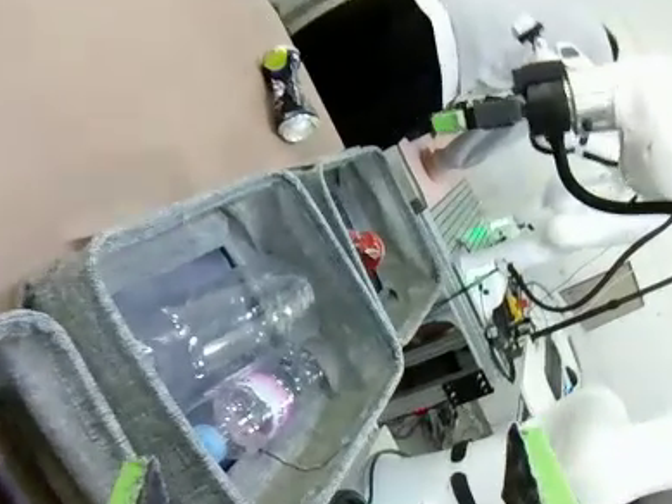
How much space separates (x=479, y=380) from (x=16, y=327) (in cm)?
198.3

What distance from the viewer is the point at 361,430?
475 mm

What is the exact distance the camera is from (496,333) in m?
1.998

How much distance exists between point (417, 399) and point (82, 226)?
6.425ft

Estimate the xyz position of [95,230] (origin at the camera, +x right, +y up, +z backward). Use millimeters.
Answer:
(-185, 18, -459)

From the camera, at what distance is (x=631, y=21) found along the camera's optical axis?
2.824 metres

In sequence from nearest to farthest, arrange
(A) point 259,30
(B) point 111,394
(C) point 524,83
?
1. (B) point 111,394
2. (C) point 524,83
3. (A) point 259,30

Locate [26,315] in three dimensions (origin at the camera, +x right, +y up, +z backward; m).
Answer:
(-0.155, -0.030, -0.287)

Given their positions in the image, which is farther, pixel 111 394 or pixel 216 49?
pixel 216 49

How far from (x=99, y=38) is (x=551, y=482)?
1.880ft

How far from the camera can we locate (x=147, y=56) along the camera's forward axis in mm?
617

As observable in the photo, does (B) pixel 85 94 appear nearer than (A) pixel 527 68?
Yes

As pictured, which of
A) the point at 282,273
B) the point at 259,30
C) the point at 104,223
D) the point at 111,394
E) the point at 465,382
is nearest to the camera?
the point at 111,394

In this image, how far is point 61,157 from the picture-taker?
453mm

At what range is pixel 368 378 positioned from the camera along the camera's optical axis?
1.916 feet

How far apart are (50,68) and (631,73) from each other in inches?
24.56

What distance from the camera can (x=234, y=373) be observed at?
0.515 meters

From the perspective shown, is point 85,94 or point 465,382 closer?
point 85,94

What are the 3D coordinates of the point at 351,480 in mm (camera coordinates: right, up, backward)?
(25, -337, -882)

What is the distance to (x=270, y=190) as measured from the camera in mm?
579

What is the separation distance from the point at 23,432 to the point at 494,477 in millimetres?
682

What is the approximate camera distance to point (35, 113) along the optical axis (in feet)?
1.459

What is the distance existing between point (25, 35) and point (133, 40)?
15.6 cm
